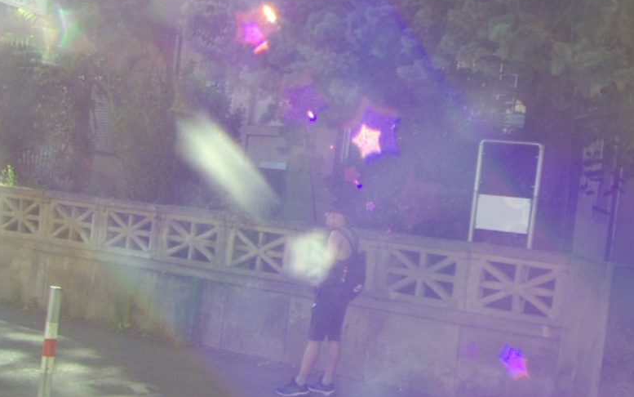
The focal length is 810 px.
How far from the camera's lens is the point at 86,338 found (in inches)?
336

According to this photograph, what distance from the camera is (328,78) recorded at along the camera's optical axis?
6.06 metres

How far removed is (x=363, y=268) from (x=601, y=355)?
6.98 feet

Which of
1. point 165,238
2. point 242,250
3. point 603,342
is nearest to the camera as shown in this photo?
point 603,342

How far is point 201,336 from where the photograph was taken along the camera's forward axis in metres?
8.57

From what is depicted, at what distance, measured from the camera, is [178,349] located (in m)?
8.48

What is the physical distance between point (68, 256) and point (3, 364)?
2842 millimetres

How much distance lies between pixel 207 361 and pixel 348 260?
2.09 m

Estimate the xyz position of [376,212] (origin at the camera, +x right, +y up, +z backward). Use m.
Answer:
(0.79, -0.18, -10.54)

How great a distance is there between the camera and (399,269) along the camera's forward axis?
7418 millimetres

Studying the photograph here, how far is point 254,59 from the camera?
26.9 ft

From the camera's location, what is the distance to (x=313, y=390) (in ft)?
22.7

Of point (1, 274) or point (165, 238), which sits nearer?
point (165, 238)

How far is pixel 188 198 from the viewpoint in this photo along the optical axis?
1115 cm

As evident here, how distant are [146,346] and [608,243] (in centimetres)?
725

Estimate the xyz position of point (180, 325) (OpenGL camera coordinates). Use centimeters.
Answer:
(-140, -128, -854)

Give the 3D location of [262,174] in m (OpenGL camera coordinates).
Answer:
(-0.86, 0.36, -13.38)

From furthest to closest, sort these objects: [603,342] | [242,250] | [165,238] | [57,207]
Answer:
1. [57,207]
2. [165,238]
3. [242,250]
4. [603,342]

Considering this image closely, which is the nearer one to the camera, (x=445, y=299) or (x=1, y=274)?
(x=445, y=299)

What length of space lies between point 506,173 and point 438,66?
445cm

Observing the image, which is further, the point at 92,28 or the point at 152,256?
the point at 92,28

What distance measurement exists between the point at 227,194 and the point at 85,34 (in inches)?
111

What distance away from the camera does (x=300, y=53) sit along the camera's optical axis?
5.89 metres
